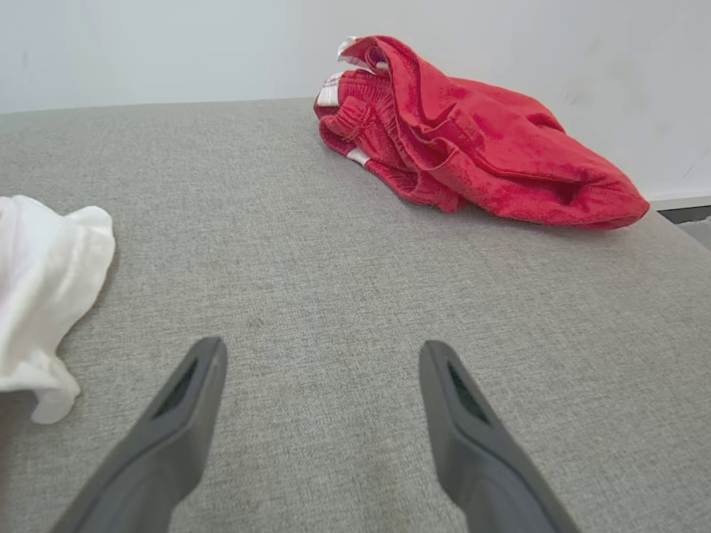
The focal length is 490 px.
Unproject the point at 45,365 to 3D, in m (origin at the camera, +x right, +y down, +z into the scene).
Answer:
(-0.097, 0.031, 0.146)

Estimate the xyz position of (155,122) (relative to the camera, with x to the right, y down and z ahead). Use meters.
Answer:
(-0.142, -0.102, 0.343)

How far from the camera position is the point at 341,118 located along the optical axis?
29.7 cm

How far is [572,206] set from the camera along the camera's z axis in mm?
267

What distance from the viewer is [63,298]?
0.552 feet

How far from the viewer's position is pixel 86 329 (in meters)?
0.180

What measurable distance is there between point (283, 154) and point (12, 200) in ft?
0.531

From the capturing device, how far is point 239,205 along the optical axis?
25.5 centimetres

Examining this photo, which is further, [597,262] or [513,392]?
[597,262]

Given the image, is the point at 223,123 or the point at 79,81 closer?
the point at 223,123

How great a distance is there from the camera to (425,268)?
0.233 metres

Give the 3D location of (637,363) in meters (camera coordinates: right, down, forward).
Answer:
(0.117, 0.041, 0.209)

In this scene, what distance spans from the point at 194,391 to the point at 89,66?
58.3 cm

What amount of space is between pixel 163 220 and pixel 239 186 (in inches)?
1.97

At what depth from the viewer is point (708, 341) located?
0.228 metres

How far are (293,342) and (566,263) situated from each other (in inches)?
5.94

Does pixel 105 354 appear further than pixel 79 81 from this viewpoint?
No

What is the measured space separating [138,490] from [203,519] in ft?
0.277

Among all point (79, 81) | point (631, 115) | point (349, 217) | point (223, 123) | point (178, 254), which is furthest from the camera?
point (631, 115)

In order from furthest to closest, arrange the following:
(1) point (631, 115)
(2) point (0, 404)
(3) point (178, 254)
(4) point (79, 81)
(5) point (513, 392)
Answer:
1. (1) point (631, 115)
2. (4) point (79, 81)
3. (3) point (178, 254)
4. (5) point (513, 392)
5. (2) point (0, 404)

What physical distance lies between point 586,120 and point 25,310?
846 millimetres

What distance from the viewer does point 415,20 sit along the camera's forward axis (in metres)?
0.622

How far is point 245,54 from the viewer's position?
22.93 inches
